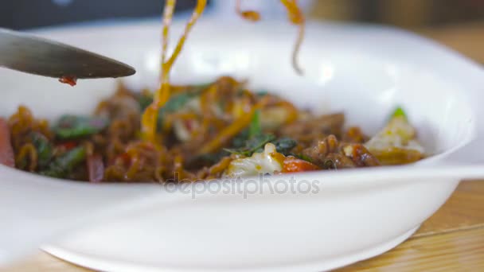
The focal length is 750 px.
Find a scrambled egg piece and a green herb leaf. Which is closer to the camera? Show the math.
Scrambled egg piece: at (256, 163), depth ≈ 34.9 cm
Green herb leaf: at (79, 126), depth ≈ 44.4 cm
Compare the depths: 34.9 < 44.4
Answer: scrambled egg piece
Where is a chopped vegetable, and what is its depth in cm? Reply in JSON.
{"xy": [396, 141], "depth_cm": 40.2}
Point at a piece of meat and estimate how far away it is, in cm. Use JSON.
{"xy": [361, 155], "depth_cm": 35.4}
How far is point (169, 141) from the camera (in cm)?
48.1
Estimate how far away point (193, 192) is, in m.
0.271
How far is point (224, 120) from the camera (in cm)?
47.5
